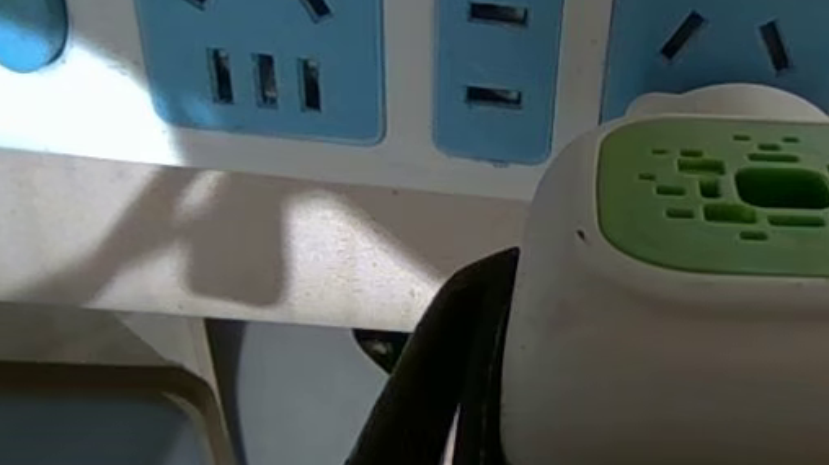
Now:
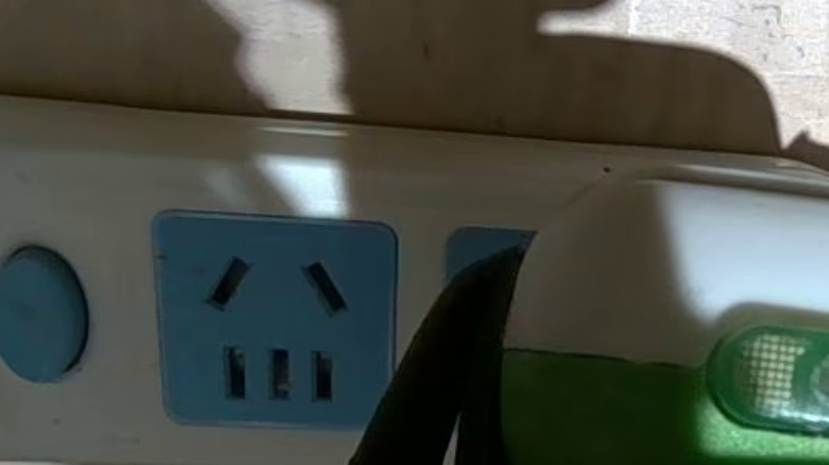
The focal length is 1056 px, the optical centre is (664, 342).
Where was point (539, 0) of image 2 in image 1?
out of view
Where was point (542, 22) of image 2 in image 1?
out of view
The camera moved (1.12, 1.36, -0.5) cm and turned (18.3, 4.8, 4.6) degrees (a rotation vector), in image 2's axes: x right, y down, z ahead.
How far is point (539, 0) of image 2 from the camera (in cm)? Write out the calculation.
Match in image 1: out of view, so can't triangulate
Depth ≈ 17.8 cm
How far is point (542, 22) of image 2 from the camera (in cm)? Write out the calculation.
Match in image 1: out of view, so can't triangulate
Depth ≈ 17.9 cm
